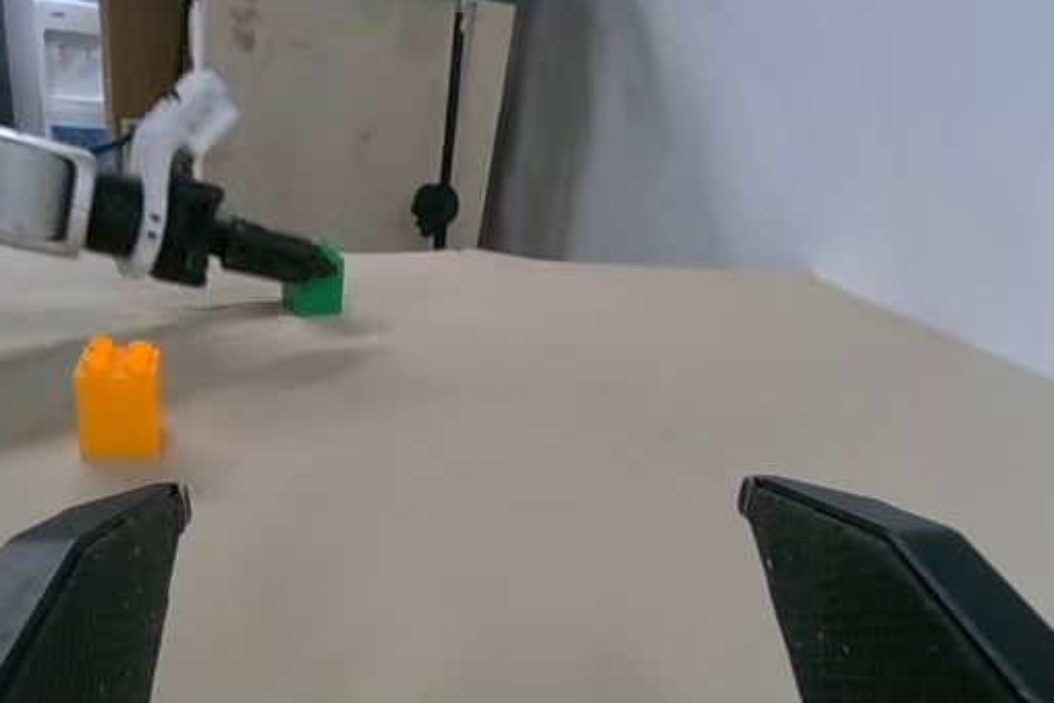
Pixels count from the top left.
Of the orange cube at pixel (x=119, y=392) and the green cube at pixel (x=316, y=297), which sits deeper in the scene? the green cube
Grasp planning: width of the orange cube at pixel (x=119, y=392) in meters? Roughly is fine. 0.03 m
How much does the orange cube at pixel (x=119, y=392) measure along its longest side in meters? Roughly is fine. 0.05 m
